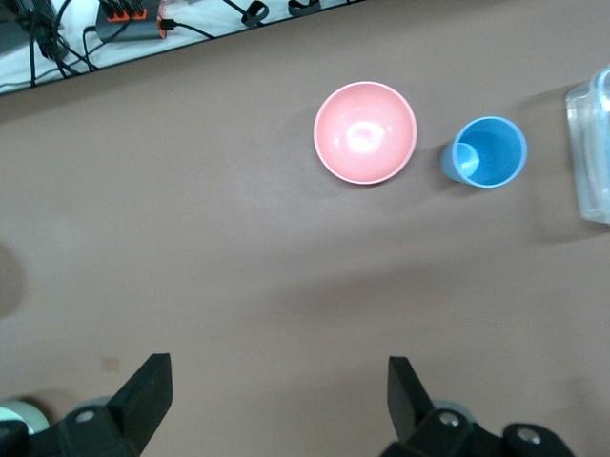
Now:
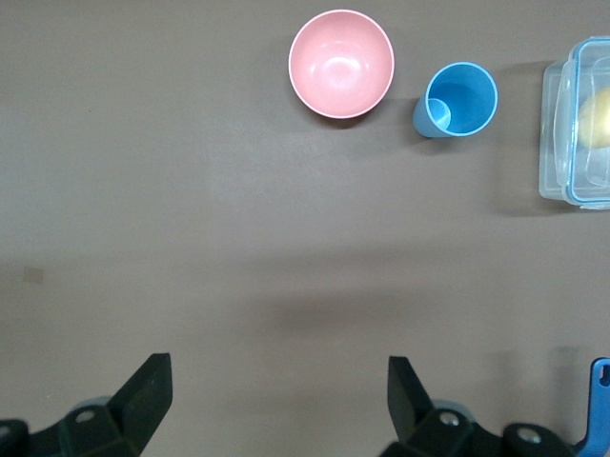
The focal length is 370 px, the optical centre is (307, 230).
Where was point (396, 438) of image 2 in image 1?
on the gripper
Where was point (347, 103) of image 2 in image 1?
[374, 167]
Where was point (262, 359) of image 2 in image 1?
[332, 414]
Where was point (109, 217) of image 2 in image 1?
[171, 302]
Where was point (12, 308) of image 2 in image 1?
[99, 395]
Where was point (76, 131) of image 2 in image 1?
[132, 229]
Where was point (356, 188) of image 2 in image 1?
[397, 241]
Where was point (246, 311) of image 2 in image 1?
[310, 371]
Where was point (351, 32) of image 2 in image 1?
[368, 99]
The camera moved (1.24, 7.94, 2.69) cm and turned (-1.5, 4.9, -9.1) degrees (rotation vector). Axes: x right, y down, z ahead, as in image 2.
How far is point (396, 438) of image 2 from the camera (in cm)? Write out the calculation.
Same point in image 1: it moves with the camera, so can't triangulate
Depth ≈ 57.6 cm
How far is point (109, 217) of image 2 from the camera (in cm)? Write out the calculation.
Same point in image 1: (171, 302)
Lens distortion: small
Without the rotation = (171, 302) rotated by (1.5, -4.9, 9.1) degrees = (125, 269)
Parallax in y = 269 - 217 = 52 px
Pixels from centre = 269 - 230 = 39 px
Depth = (focal length · move down - pixels from centre · move ahead) / parallax = (370 · 7.94 - 39 · 2.69) / 52 = (2937.8 - 104.91) / 52 = 2832.89 / 52 = 54.5 cm
